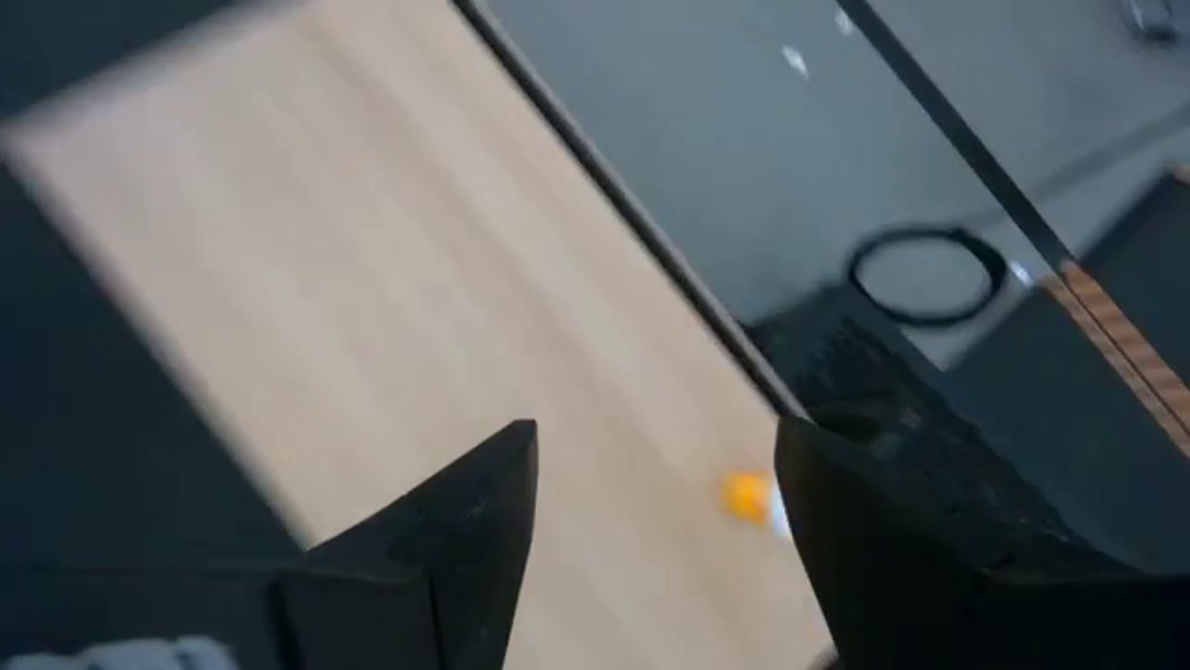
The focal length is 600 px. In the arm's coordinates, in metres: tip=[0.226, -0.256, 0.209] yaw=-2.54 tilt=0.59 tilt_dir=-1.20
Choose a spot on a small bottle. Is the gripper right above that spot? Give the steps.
Small bottle: at (753, 501)
Where the gripper would land: (566, 458)
Offset right in the picture: about 0.085 m
Offset up in the picture: about -0.019 m
Picture right, in the arm's axes = (cos(yaw), sin(yaw)) = (cos(-2.54), sin(-2.54)) = (-0.824, -0.566)
Picture up, in the arm's axes = (-sin(yaw), cos(yaw)) = (0.566, -0.824)
Move = offset right * picture right + offset up * picture up = 0.085 * (-0.824, -0.566) + (-0.019) * (0.566, -0.824) = (-0.081, -0.032) m
Target = tip + move = (0.226, -0.256) + (-0.081, -0.032) = (0.145, -0.288) m
Length of the move = sqrt((-0.081)^2 + (-0.032)^2) = 0.087 m
Lined up (within 0.02 m)? 0.087 >= 0.02, so no
